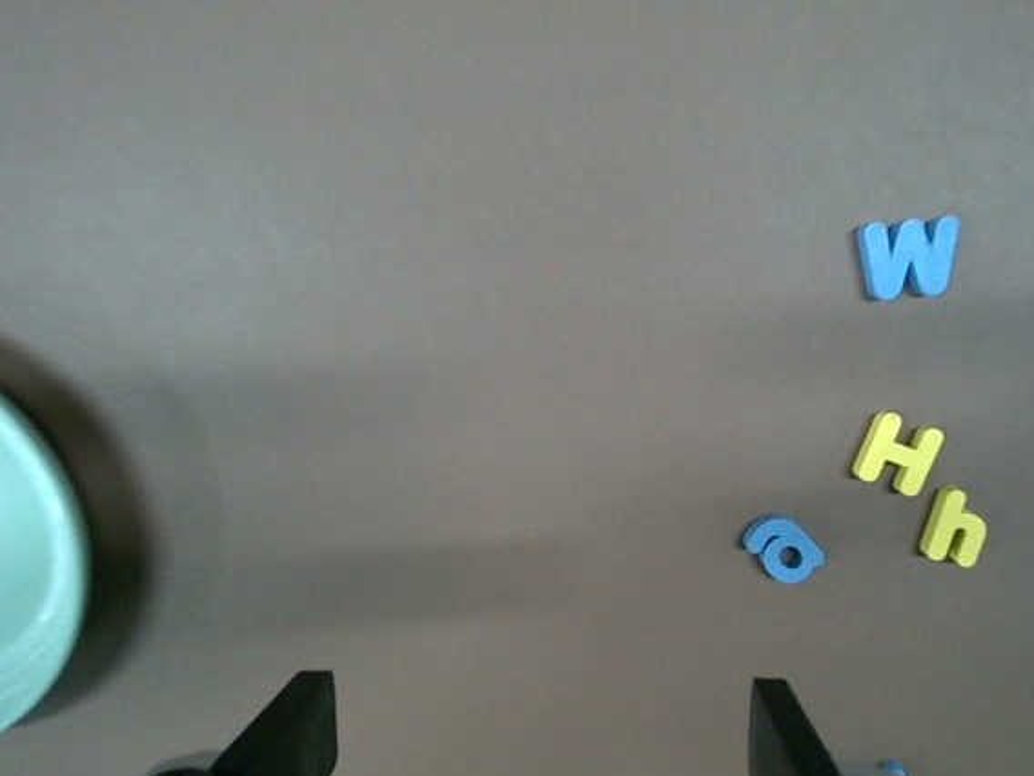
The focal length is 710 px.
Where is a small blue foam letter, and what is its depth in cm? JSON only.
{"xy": [912, 250], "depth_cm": 28.9}
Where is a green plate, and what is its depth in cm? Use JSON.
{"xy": [42, 523], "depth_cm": 30.6}
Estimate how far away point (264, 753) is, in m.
0.12
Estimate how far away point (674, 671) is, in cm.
33.6
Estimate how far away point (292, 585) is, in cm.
32.4
